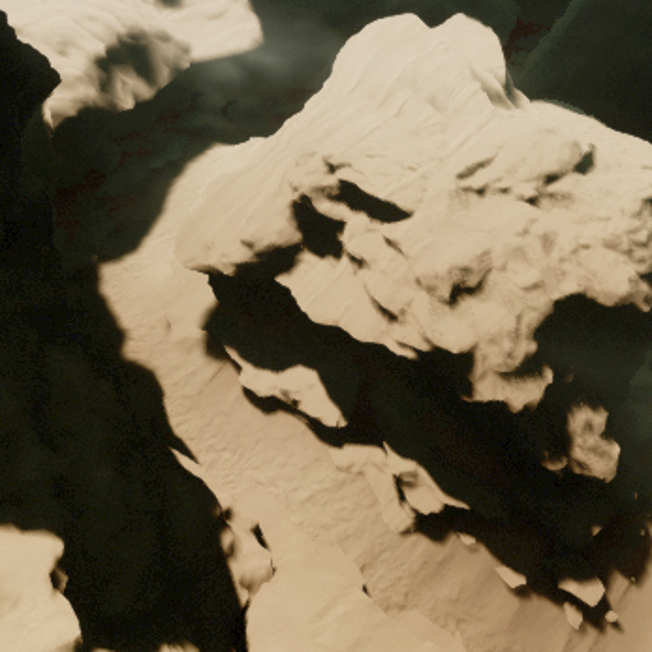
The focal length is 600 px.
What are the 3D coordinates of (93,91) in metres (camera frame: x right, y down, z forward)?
(-10.88, -10.91, 26.31)

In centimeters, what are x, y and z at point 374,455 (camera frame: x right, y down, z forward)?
(131, 383, 1837)

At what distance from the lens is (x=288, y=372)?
19.9 metres

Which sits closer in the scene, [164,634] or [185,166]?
[164,634]

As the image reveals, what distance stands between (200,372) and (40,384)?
8.39 m

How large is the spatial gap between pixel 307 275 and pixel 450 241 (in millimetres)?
4567

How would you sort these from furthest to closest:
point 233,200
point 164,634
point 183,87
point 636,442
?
1. point 183,87
2. point 233,200
3. point 636,442
4. point 164,634

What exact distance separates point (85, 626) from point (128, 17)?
30.4 m

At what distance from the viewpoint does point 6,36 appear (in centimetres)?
1613

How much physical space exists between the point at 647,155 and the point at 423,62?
8379 mm

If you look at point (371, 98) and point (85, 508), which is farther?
point (371, 98)

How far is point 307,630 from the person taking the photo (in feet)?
40.7

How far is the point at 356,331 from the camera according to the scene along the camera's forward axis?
59.5 feet

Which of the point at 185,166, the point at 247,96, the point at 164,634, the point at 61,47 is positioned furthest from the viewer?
the point at 247,96

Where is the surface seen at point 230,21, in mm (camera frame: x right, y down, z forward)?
(-5872, -18210, 34817)

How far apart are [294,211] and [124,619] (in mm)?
13685

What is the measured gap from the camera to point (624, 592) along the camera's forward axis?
17317mm

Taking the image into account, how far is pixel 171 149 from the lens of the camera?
31105 mm

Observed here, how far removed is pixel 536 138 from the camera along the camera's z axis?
2047 centimetres

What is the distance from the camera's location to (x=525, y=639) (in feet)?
53.5

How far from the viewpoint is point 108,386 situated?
44.3ft

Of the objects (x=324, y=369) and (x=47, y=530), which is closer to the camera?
(x=47, y=530)

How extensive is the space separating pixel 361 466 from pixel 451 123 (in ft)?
40.4
